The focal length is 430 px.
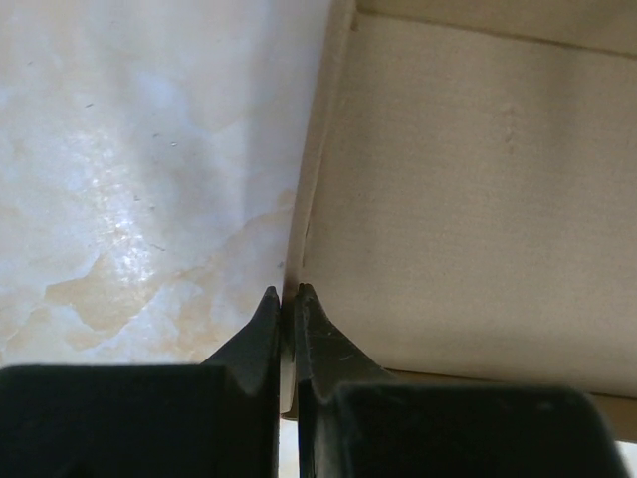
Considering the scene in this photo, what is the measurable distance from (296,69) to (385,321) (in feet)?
0.339

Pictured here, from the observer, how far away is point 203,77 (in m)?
0.135

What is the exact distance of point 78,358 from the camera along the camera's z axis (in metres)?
0.167

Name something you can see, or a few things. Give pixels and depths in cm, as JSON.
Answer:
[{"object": "box", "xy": [510, 199], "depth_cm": 16.7}]

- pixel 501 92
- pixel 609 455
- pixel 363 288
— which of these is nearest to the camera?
pixel 609 455

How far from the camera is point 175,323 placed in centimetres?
16.5

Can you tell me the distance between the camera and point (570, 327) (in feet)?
0.623

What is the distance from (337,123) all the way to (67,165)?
0.093 metres

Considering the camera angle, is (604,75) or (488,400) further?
(604,75)

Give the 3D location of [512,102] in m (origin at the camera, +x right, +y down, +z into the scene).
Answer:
(0.067, -0.048, 0.154)

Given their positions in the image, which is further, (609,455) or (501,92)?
(501,92)

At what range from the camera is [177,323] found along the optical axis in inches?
6.51

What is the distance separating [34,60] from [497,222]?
0.558 feet

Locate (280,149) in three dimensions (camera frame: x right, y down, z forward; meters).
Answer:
(-0.013, -0.030, 0.146)

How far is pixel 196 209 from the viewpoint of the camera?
0.150 metres

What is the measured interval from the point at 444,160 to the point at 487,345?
84 mm

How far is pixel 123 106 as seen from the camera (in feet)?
0.443

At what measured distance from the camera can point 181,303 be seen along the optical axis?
0.162 meters
